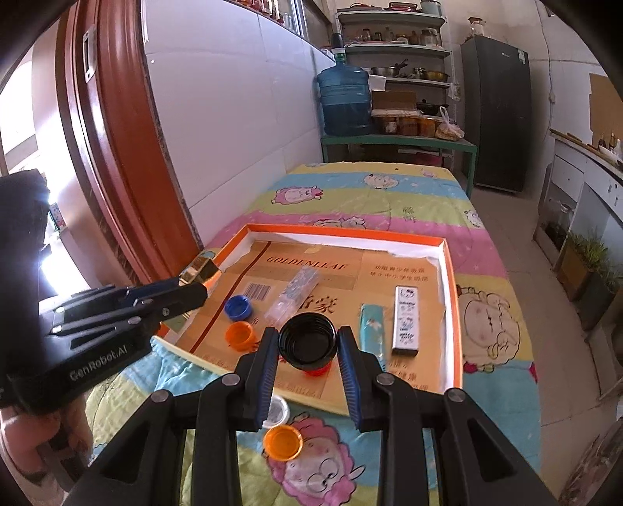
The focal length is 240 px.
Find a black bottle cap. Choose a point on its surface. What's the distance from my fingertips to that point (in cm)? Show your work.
Where the fingertips would meet: at (311, 337), depth ≈ 12.9 cm
Black bottle cap: at (308, 343), depth ≈ 11.8 cm
Forward = object depth - fingertip depth = 11.8 - 12.9 = -1.1 cm
Right of the fingertips ≈ -0.2 cm
Down from the fingertips ≈ 0.0 cm
Distance = sqrt(forward^2 + right^2 + down^2) = sqrt((-1.1)^2 + (-0.2)^2 + 0.0^2) = 1.1 cm
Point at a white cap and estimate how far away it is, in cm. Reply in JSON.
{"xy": [275, 413], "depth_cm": 17.5}
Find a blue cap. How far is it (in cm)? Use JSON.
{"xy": [238, 306], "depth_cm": 27.2}
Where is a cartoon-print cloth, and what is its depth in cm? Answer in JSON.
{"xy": [389, 195], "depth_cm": 47.2}
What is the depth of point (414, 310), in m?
0.224
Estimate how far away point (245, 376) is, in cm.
8.3
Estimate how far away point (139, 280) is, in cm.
45.1
